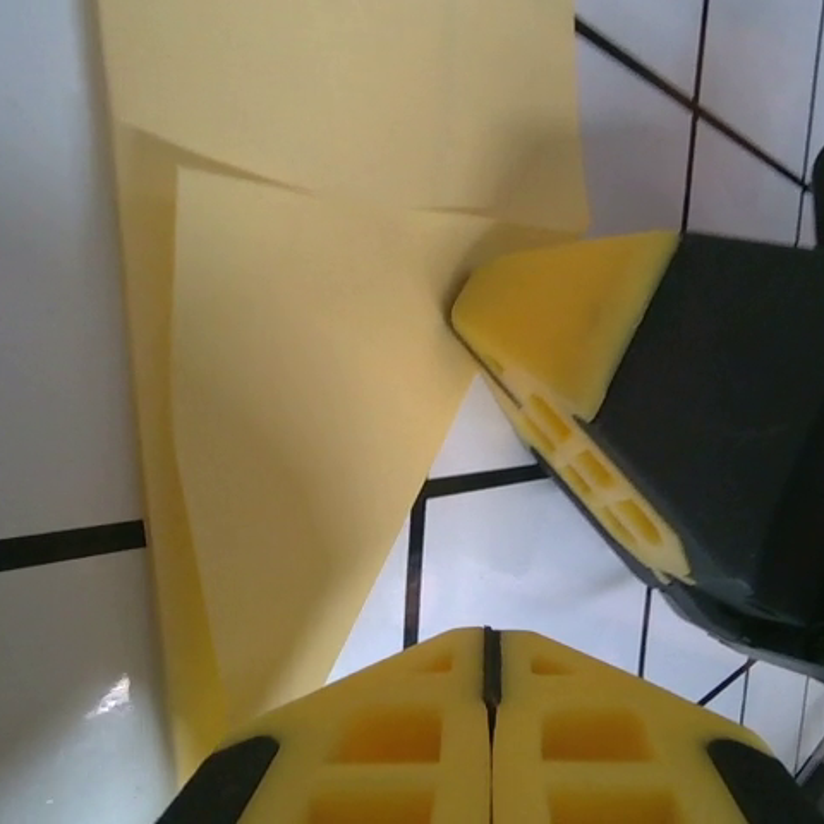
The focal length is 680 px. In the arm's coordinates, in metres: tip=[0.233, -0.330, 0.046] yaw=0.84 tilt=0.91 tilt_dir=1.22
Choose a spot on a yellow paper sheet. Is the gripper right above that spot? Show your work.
Yellow paper sheet: pixel (323, 369)
Going straight down, the gripper lands at: (328, 591)
Error right in the picture ≈ 0.001 m
Error up in the picture ≈ 0.038 m
Picture right, in the arm's axes = (cos(yaw), sin(yaw)) = (cos(0.84), sin(0.84)) = (0.667, 0.745)
Picture up, in the arm's axes = (-sin(yaw), cos(yaw)) = (-0.745, 0.667)
Move = error right × picture right + error up × picture up = 0.001 × (0.667, 0.745) + 0.038 × (-0.745, 0.667) = (-0.028, 0.026) m
Target = tip + move = (0.233, -0.330) + (-0.028, 0.026) = (0.205, -0.304) m
Length of the move = √((-0.028)² + 0.026²) = 0.038 m
Lined up (within 0.02 m)? 0.038 ≥ 0.02, so no
